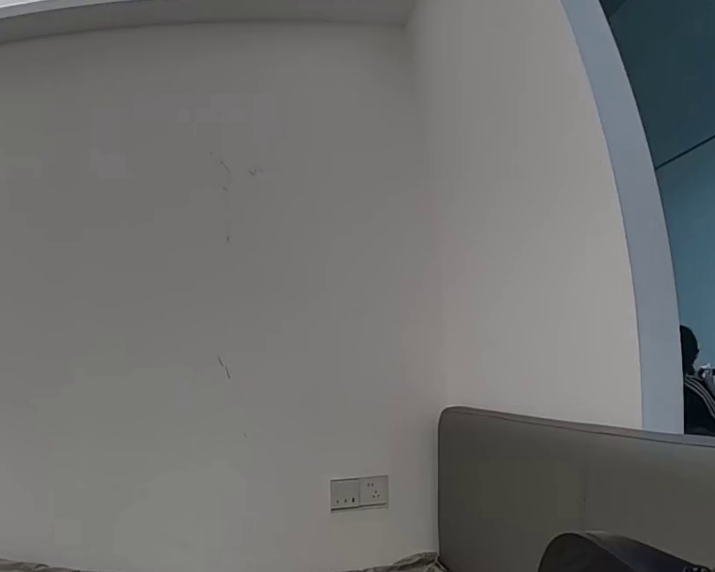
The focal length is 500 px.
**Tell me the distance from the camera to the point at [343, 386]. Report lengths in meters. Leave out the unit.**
1.48

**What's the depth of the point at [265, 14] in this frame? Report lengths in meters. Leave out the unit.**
1.63

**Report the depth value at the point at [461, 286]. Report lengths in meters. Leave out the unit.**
1.47

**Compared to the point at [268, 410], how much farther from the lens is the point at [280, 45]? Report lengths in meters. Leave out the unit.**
0.23

